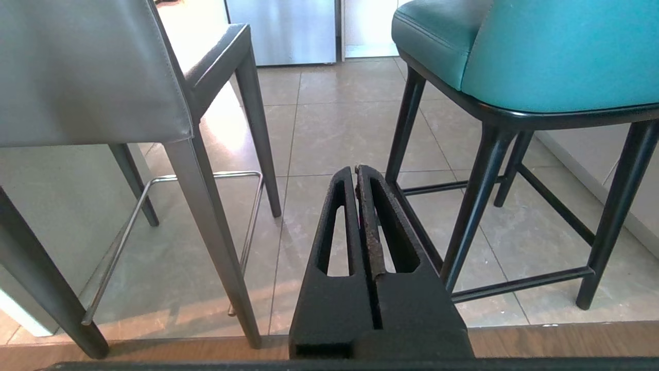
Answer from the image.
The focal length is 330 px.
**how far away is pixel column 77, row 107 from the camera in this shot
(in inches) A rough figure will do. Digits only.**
15

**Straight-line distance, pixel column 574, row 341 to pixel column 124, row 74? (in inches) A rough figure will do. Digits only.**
39

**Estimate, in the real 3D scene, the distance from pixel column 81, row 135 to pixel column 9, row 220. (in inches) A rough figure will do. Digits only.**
10

